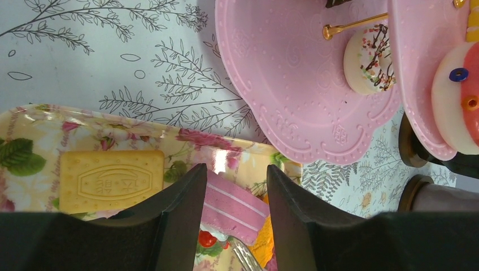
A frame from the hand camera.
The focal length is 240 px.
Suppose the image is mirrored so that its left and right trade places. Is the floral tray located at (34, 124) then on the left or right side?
Right
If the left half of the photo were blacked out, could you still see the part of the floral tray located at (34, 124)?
No
